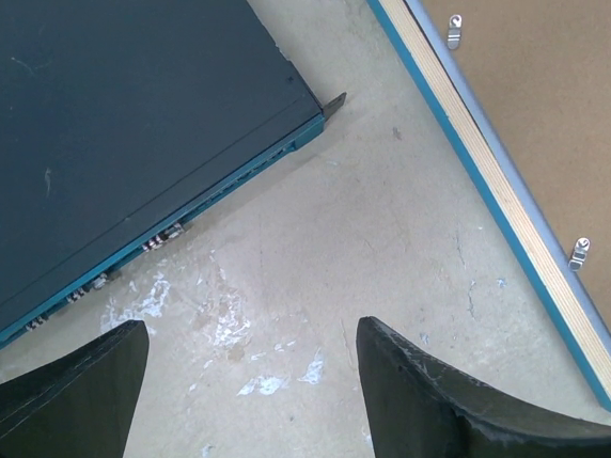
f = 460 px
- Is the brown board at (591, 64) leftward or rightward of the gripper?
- right
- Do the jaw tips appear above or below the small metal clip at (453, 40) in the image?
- below
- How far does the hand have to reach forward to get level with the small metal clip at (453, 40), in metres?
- 0.261 metres
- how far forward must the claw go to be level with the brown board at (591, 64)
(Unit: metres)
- 0.222 metres
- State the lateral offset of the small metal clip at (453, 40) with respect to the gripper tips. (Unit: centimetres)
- right 13.9 centimetres
